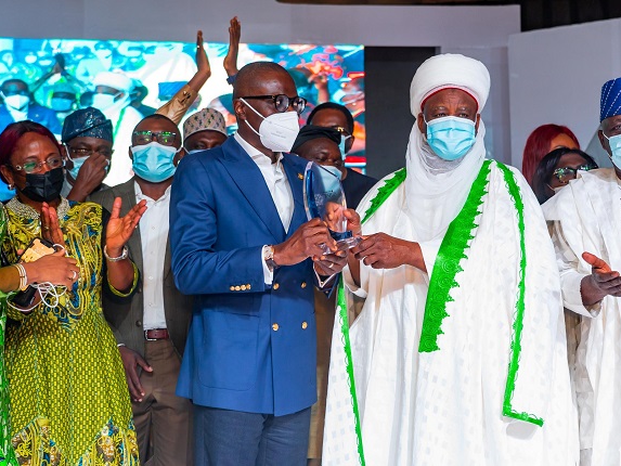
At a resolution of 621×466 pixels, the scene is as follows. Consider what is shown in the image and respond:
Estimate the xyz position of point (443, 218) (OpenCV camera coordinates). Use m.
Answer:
(0.49, -0.05, 3.63)

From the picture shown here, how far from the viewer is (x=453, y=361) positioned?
3464mm

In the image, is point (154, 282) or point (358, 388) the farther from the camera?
point (154, 282)

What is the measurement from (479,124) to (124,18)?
3.88 metres

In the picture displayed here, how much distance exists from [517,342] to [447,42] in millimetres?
4352

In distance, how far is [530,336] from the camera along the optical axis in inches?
134

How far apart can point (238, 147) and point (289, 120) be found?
0.22m

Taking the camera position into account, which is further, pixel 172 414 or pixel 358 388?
pixel 172 414

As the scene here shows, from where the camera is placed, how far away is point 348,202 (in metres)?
4.82

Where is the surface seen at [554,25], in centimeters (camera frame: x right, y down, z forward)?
(186, -158, 746)

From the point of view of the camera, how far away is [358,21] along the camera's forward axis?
7.17 metres

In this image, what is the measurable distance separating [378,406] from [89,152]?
2.31 meters

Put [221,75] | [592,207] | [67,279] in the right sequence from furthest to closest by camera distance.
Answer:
[221,75] > [592,207] > [67,279]

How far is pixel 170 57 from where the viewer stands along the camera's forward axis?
686cm

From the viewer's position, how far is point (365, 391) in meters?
3.62

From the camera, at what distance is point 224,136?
514 centimetres

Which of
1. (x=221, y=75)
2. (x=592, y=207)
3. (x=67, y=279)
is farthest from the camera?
(x=221, y=75)

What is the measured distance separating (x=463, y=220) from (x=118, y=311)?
159cm

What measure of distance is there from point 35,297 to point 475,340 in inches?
60.8

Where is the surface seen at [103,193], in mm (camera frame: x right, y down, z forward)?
(-969, -185, 4573)

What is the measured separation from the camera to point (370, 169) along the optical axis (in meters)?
7.46

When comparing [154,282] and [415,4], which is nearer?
[154,282]

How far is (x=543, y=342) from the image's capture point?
11.3 feet
